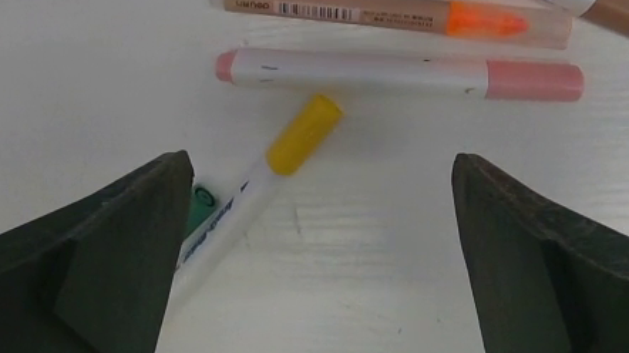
How far is it from the fingertips to the orange-marked pen near 532,27, in cm?
8.3

